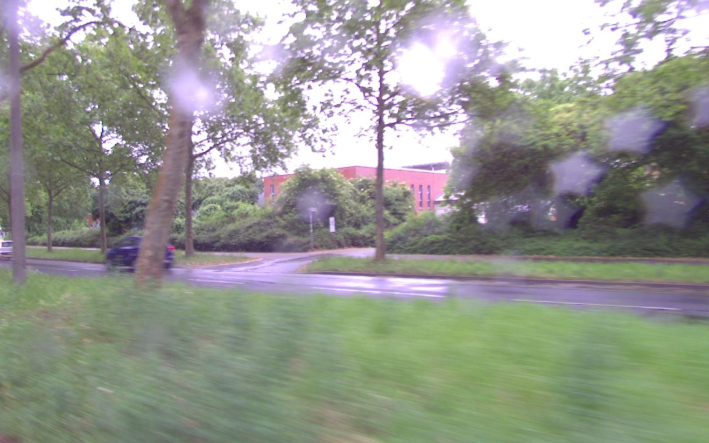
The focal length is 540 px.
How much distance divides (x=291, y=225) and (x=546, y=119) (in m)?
18.8

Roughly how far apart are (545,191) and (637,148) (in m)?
7.31

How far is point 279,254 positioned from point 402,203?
1315 centimetres

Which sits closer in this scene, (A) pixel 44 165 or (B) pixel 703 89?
(B) pixel 703 89

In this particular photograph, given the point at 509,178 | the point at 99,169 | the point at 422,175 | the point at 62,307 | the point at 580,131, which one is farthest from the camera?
the point at 422,175

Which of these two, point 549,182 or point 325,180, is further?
point 325,180

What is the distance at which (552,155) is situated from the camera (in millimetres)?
26362

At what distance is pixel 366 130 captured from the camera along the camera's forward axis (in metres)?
26.0

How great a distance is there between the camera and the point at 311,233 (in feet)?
104

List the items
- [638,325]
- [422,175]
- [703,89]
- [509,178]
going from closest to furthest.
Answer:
[638,325], [703,89], [509,178], [422,175]

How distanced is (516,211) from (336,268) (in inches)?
551

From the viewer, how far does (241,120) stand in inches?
965

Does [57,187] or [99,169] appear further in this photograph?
[57,187]

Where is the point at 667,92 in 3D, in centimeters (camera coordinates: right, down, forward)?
(1010, -408, 1882)

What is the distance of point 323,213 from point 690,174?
21189 millimetres

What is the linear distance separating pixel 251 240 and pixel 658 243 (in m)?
21.9

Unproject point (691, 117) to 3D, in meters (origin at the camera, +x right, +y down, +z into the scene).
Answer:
(11.63, -3.51, 20.18)

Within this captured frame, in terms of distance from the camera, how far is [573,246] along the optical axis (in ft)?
75.3

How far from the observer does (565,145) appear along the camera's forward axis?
921 inches

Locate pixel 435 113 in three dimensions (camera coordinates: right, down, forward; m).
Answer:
(3.09, -4.04, 21.35)

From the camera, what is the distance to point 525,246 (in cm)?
2397

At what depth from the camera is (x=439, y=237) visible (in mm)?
26569

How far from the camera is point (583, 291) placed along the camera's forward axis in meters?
13.7
